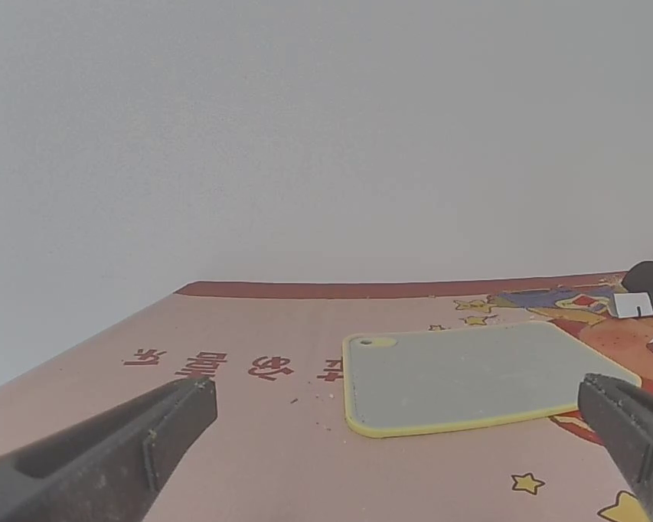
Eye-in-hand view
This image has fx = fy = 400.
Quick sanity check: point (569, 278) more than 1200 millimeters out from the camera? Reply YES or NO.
NO

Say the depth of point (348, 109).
69.1 centimeters

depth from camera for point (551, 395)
29.8 centimeters

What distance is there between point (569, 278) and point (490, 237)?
17.5 centimeters

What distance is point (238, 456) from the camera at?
26.5 centimeters

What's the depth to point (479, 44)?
64.1 centimeters

